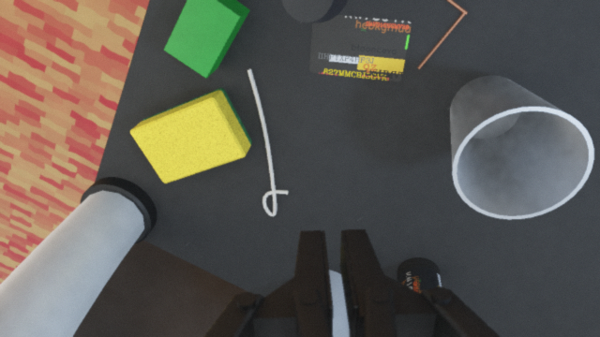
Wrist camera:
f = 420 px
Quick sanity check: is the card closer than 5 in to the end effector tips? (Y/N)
N
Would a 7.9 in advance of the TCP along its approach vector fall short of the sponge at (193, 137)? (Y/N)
Y
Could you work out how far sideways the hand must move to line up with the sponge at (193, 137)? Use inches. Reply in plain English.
Taken left-right from the claw, the sponge at (193, 137) is located 4.4 in to the left.
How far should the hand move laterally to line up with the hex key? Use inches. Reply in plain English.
Relative to the jaws, the side-to-side position of the hex key is 4.7 in to the right.
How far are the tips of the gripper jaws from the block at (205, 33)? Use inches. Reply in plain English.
The block at (205, 33) lies roughly 11.2 in from the fingertips.
